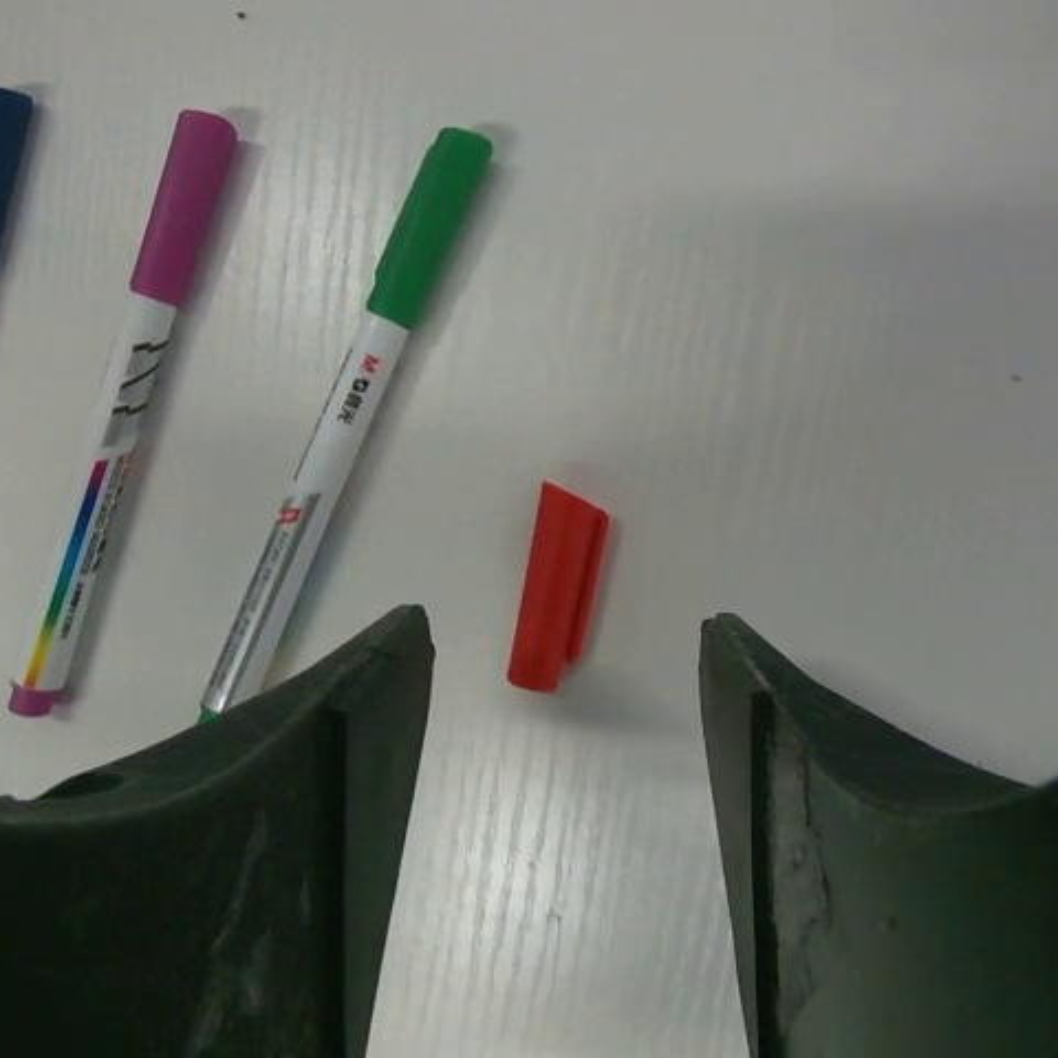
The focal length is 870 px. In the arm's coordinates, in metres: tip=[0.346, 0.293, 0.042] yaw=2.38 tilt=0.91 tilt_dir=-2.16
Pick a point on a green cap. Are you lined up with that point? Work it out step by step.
Green cap: pixel (457, 159)
Going straight down, the gripper lands at: (614, 605)
Error right in the picture ~ -0.031 m
Error up in the picture ~ 0.091 m
Picture right, in the arm's axes = (cos(yaw), sin(yaw)) = (cos(2.38), sin(2.38)) = (-0.724, 0.690)
Picture up, in the arm's axes = (-sin(yaw), cos(yaw)) = (-0.690, -0.724)
Move = error right * picture right + error up * picture up = -0.031 * (-0.724, 0.690) + 0.091 * (-0.690, -0.724) = (-0.040, -0.087) m
Goal = tip + move = (0.346, 0.293) + (-0.040, -0.087) = (0.306, 0.206) m
Distance to move = sqrt((-0.040)**2 + (-0.087)**2) = 0.096 m
Lined up (within 0.02 m)? 0.096 >= 0.02, so no
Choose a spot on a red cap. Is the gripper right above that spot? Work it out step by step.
Red cap: pixel (569, 534)
Going straight down, the gripper lands at: (614, 605)
Error right in the picture ~ -0.007 m
Error up in the picture ~ 0.014 m
Picture right, in the arm's axes = (cos(yaw), sin(yaw)) = (cos(2.38), sin(2.38)) = (-0.724, 0.690)
Picture up, in the arm's axes = (-sin(yaw), cos(yaw)) = (-0.690, -0.724)
Move = error right * picture right + error up * picture up = -0.007 * (-0.724, 0.690) + 0.014 * (-0.690, -0.724) = (-0.005, -0.015) m
Goal = tip + move = (0.346, 0.293) + (-0.005, -0.015) = (0.341, 0.278) m
Distance to move = sqrt((-0.005)**2 + (-0.015)**2) = 0.016 m
Lined up (within 0.02 m)? 0.016 < 0.02, so yes
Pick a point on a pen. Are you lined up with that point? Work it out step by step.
Pen: pixel (201, 144)
Going straight down, the gripper lands at: (614, 605)
Error right in the picture ~ -0.090 m
Error up in the picture ~ 0.098 m
Picture right, in the arm's axes = (cos(yaw), sin(yaw)) = (cos(2.38), sin(2.38)) = (-0.724, 0.690)
Picture up, in the arm's axes = (-sin(yaw), cos(yaw)) = (-0.690, -0.724)
Move = error right * picture right + error up * picture up = -0.090 * (-0.724, 0.690) + 0.098 * (-0.690, -0.724) = (-0.002, -0.133) m
Goal = tip + move = (0.346, 0.293) + (-0.002, -0.133) = (0.344, 0.160) m
Distance to move = sqrt((-0.002)**2 + (-0.133)**2) = 0.133 m
Lined up (within 0.02 m)? 0.133 >= 0.02, so no
